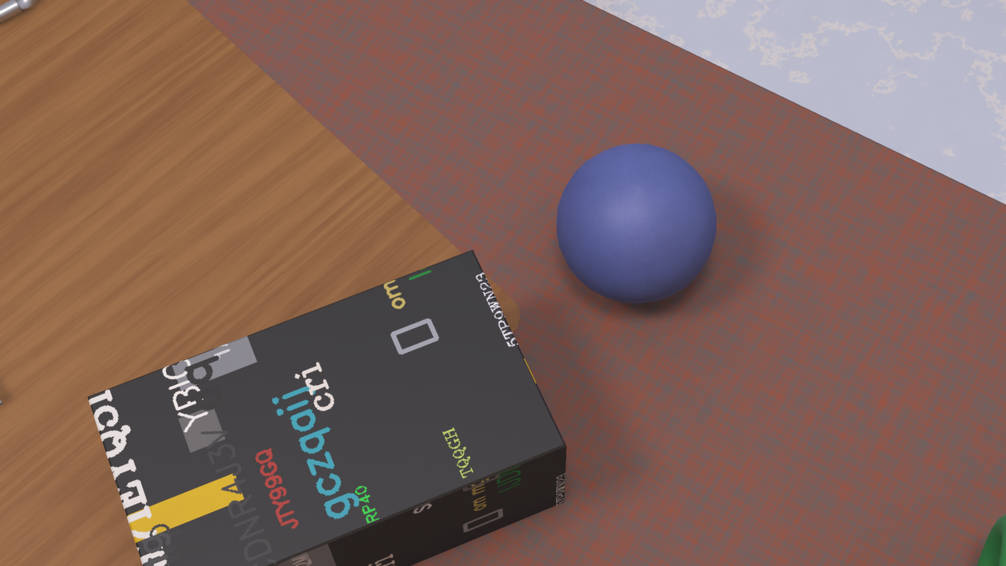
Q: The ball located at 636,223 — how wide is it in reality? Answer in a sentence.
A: Side to side, the width of the ball located at 636,223 is about 6.5 cm.
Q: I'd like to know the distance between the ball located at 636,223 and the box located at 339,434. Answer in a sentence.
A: A straight line from the ball located at 636,223 to the box located at 339,434 would be 14.4 cm long.
